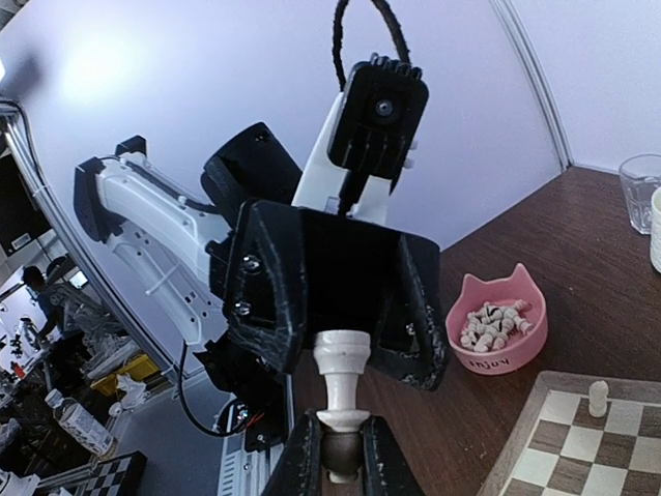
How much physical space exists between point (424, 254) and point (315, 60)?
1.738 feet

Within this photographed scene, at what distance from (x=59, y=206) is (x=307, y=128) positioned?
0.522m

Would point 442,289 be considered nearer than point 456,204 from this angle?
Yes

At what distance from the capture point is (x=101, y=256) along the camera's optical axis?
619mm

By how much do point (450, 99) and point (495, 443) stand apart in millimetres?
592

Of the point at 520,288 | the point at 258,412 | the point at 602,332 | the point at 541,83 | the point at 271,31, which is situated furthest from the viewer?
the point at 541,83

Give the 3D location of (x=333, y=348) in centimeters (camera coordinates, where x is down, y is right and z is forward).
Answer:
(2.7, 0.1, 9.2)

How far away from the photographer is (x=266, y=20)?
1.740 feet

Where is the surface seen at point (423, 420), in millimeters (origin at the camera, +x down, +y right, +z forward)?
(192, 102, 349)

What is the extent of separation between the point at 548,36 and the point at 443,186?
390 millimetres

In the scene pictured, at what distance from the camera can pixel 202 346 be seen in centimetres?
43.0

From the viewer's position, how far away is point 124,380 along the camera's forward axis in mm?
760

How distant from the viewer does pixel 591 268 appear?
0.383m

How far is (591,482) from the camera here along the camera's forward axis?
171mm

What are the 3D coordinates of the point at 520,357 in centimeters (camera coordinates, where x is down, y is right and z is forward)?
(11.8, 20.3, 32.7)

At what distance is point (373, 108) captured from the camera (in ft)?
0.492

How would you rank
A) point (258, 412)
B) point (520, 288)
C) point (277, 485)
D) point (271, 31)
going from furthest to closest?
point (271, 31)
point (258, 412)
point (520, 288)
point (277, 485)

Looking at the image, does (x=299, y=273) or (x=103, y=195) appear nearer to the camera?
(x=299, y=273)

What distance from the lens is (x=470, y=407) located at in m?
0.329

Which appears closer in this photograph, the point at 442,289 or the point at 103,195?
the point at 103,195

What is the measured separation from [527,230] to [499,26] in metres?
0.442

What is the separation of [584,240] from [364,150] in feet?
1.492

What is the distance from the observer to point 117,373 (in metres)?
0.774
